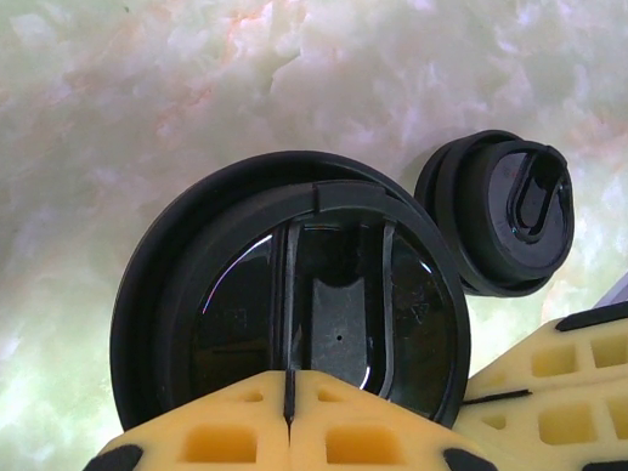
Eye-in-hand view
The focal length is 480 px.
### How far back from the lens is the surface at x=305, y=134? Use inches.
9 inches

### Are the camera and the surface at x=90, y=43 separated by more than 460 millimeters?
no

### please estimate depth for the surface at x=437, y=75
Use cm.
27 centimeters

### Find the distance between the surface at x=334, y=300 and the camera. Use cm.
10 centimeters

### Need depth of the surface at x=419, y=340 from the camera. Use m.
0.11 meters

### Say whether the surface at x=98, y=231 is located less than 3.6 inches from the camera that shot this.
no

